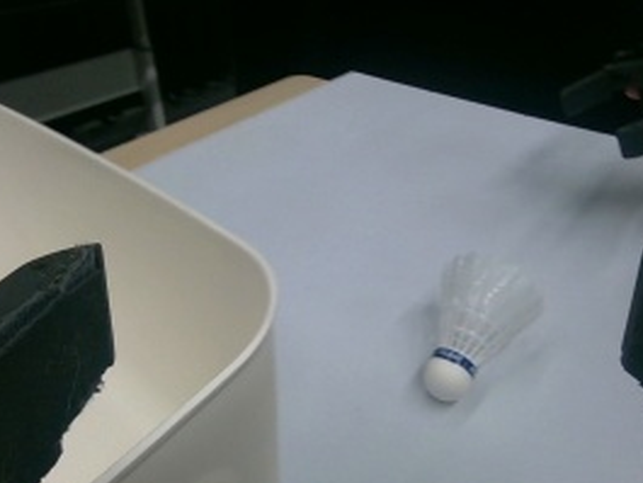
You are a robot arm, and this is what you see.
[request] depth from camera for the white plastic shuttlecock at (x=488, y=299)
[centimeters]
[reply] 30 centimeters
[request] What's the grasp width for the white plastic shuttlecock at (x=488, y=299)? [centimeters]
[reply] 4 centimeters
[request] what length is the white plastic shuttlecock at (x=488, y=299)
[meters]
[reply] 0.07 meters
